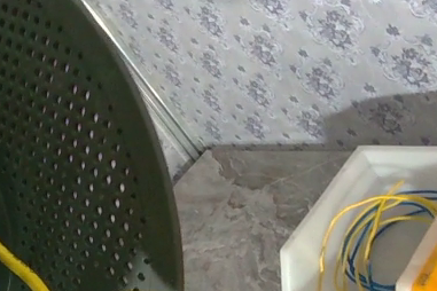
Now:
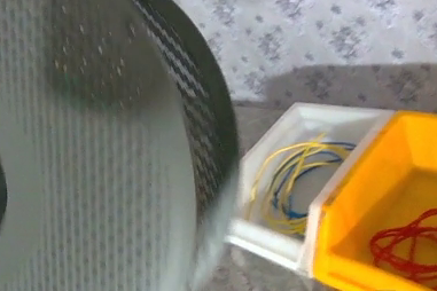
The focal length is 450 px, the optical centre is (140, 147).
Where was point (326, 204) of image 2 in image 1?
[418, 284]
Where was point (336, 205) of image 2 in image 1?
[433, 284]
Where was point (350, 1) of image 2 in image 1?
[409, 19]
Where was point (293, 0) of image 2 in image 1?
[338, 28]
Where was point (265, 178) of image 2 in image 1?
[334, 242]
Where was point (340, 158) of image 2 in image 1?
[428, 210]
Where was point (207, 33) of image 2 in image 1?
[247, 76]
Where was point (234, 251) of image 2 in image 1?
out of view
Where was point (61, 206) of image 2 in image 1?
out of view
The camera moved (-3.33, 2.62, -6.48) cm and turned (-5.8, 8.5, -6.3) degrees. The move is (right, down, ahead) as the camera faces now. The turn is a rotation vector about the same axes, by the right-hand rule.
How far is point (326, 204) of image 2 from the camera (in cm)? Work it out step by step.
Match in image 1: (418, 284)
Lens distortion: small
Corrected for the turn = (418, 284) rotated by (5.8, -8.5, 6.3) degrees = (315, 251)
Parallax in y = 251 - 204 = 47 px
Pixels from centre = 251 - 147 = 104 px
Depth = (focal length * move down - pixels from centre * move ahead) / parallax = (450 * 2.62 - 104 * (-6.48)) / 47 = (1179 - (-673.92)) / 47 = 1852.92 / 47 = 39.4 cm
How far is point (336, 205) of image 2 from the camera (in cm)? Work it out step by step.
Match in image 1: (433, 284)
Lens distortion: small
Corrected for the turn = (433, 284) rotated by (5.8, -8.5, 6.3) degrees = (327, 252)
Parallax in y = 252 - 205 = 47 px
Pixels from centre = 252 - 147 = 105 px
Depth = (focal length * move down - pixels from centre * move ahead) / parallax = (450 * 2.62 - 105 * (-6.48)) / 47 = (1179 - (-680.4)) / 47 = 1859.4 / 47 = 39.6 cm
